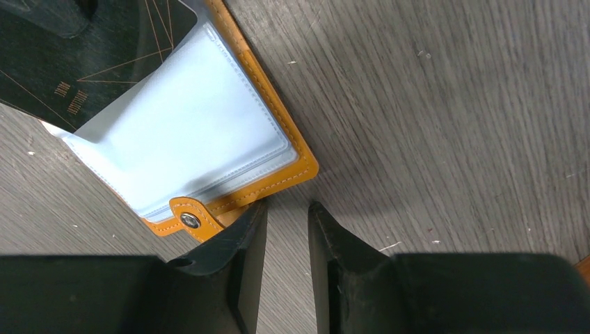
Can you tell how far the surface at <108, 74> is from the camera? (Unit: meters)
That's 0.109 m.

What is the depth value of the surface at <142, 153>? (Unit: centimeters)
Depth: 13.1 cm.

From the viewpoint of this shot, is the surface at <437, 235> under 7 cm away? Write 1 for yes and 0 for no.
0

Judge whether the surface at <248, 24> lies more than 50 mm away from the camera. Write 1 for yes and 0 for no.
1

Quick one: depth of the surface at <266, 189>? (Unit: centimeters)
Its depth is about 13.6 cm.

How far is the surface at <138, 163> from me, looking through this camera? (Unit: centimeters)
It's 13.4 cm away.

